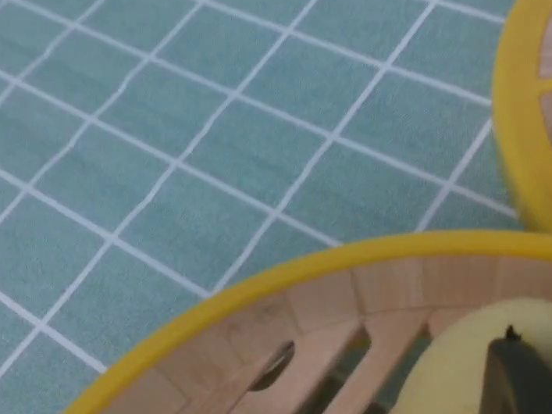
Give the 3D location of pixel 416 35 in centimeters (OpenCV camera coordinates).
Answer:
(6.2, -7.6, 31.7)

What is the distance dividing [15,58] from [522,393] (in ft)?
1.132

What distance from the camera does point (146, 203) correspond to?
11.84 inches

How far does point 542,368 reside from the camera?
0.098 meters

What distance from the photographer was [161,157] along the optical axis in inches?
12.35

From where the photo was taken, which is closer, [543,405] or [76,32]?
[543,405]

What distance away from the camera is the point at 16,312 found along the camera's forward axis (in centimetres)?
28.4

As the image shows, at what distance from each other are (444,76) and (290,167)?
76 millimetres

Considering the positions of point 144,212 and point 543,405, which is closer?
point 543,405

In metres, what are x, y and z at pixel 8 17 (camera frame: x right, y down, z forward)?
(-0.149, -0.106, 0.396)

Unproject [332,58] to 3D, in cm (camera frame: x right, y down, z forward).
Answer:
(2.6, -6.7, 32.2)

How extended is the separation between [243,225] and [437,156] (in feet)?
0.263

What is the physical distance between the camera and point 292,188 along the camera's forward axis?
28.3 centimetres

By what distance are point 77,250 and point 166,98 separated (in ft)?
0.280

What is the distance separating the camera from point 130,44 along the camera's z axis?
0.360m

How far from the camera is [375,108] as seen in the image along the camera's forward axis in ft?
0.980

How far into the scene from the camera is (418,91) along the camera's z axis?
0.298 m

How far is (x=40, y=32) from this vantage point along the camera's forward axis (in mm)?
383

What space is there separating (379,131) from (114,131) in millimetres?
124

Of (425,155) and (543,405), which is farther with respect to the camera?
(425,155)

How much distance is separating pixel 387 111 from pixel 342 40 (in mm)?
51
